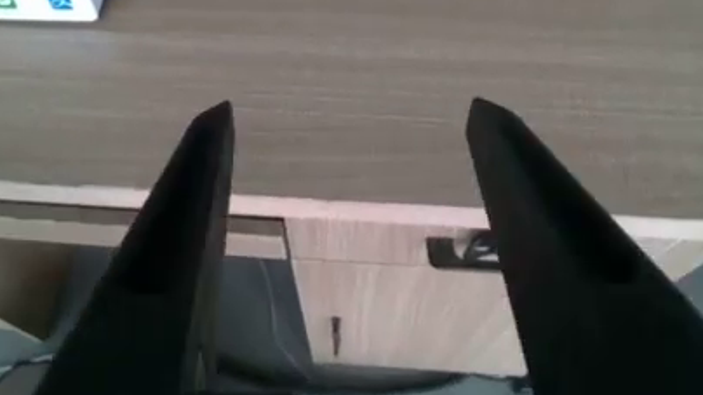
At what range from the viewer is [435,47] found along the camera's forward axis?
1.417ft

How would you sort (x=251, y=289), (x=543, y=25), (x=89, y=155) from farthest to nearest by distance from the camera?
(x=251, y=289) > (x=543, y=25) > (x=89, y=155)

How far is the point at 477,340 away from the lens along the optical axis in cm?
78.9

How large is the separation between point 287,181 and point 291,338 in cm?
67.7

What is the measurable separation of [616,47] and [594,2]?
0.153 ft

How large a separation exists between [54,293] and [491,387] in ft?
2.766

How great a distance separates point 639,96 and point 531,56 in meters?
0.080

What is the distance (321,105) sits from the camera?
0.403m

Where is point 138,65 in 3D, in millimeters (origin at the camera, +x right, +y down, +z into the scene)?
(-161, -100, 410)

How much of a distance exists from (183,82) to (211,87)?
0.86 inches

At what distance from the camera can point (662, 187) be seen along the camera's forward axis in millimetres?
392

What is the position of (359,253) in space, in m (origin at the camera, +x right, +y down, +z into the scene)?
(0.006, 0.049, 0.520)

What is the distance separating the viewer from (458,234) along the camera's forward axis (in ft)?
1.550

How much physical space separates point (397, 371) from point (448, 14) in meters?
0.793

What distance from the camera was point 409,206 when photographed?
374 millimetres

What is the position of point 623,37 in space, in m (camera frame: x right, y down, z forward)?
(0.210, -0.125, 0.449)

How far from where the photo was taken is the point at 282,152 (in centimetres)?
38.3

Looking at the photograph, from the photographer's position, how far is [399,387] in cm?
107.8

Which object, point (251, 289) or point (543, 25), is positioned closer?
point (543, 25)

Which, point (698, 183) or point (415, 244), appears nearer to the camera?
point (698, 183)

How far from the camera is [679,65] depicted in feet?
1.443

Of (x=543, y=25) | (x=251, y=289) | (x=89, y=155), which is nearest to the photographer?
(x=89, y=155)

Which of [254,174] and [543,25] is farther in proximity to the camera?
[543,25]
